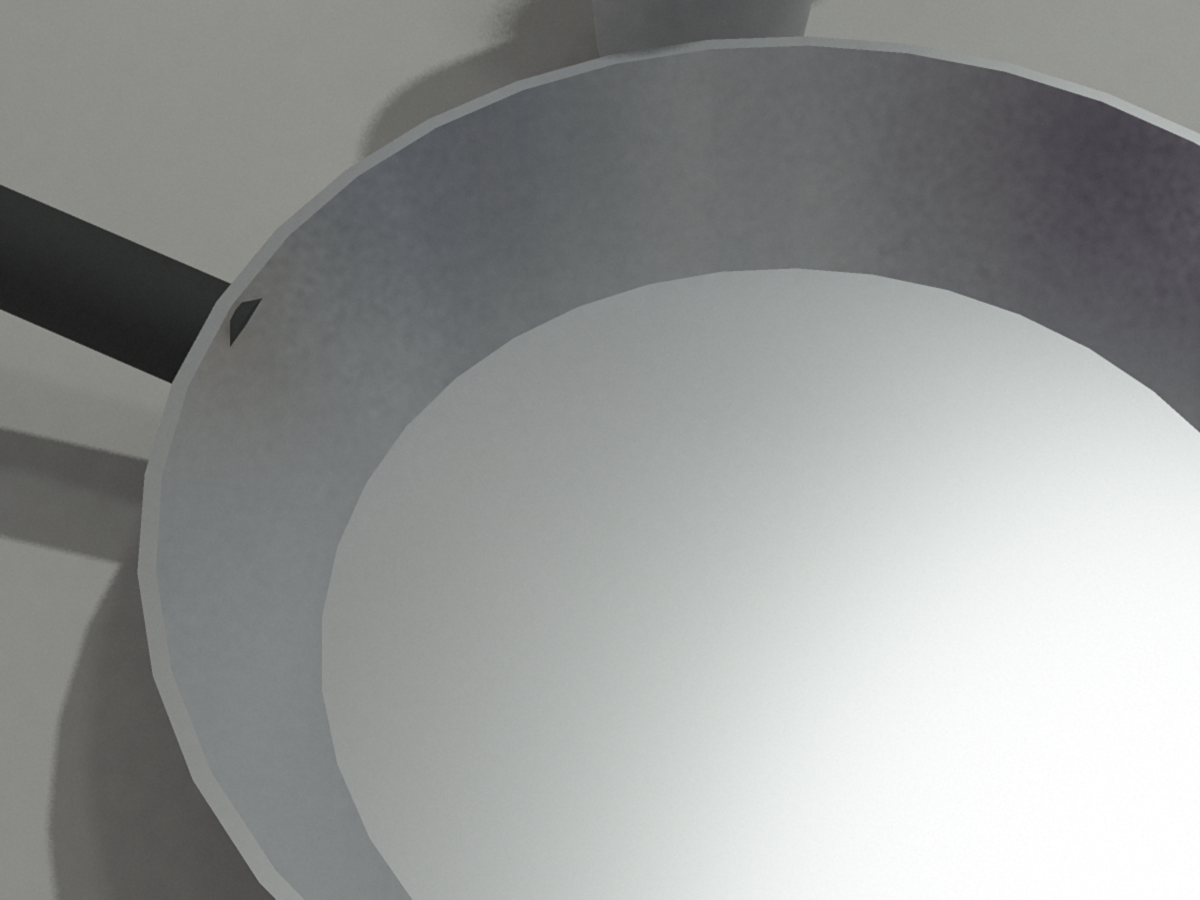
**Work out how far the point at column 305, row 610 is from the camera's viewpoint. Use inches.**
15.4 inches or so.

**Work out how far the point at column 742, row 415 is from the camera's viewpoint. Use inches.**
17.0 inches or so.

**Work out how far the point at column 1175, row 412 is from the camera's viewpoint. Use inches.**
17.1 inches or so.

**Work out how far the point at column 546, row 772 is from the camera's viewpoint. Use inches.**
14.8 inches or so.

**Work out how far the point at column 1069, row 613 is from the camera's viewpoint. Use inches.**
15.8 inches or so.

**Work out how far the point at column 743, row 826 is from the camera's viewpoint. Use inches.**
14.6 inches or so.

**How far into the scene is the point at column 286, row 591, counting from the camera in inches?**
It's roughly 15.3 inches from the lens.

**What distance separates the point at column 1175, row 412 from the point at column 305, row 610 in inches?**
My estimate is 7.1 inches.

